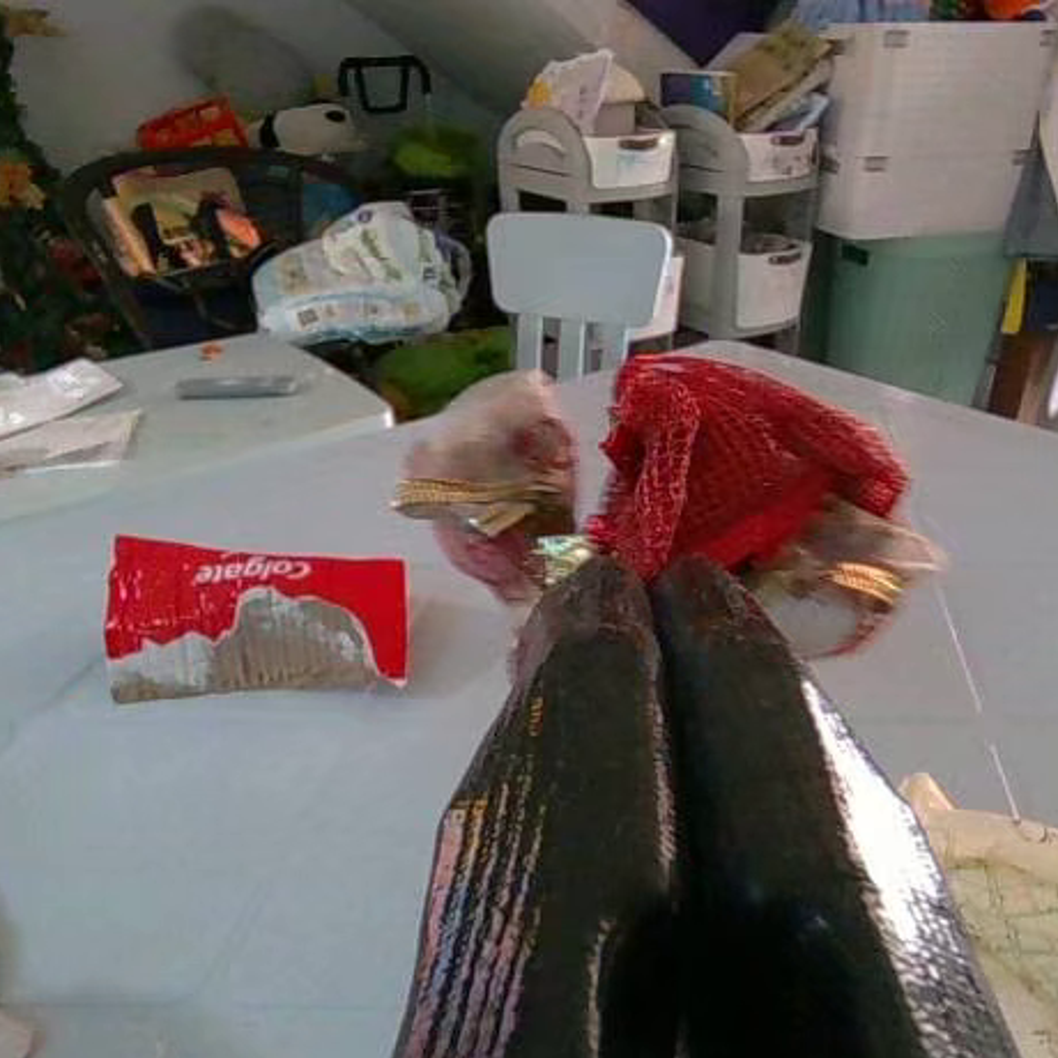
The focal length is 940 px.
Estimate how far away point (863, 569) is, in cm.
12.0
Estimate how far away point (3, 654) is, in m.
0.38
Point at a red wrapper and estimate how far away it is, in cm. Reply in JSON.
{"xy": [201, 619], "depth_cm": 34.7}
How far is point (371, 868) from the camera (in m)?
0.27
